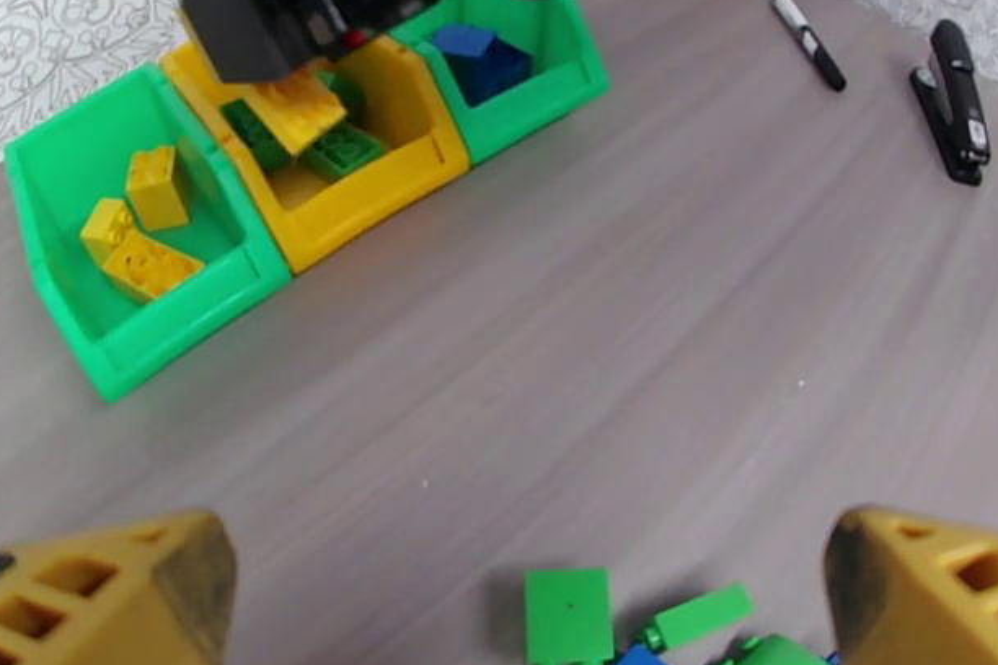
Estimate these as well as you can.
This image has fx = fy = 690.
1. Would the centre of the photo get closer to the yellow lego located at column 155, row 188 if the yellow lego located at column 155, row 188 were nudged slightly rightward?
yes
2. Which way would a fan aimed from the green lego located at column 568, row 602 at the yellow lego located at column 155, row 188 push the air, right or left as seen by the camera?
left
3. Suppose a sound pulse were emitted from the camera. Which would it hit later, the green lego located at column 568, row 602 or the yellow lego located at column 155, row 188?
the yellow lego
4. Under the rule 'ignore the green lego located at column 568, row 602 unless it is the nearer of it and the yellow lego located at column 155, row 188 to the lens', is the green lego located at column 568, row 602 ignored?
no
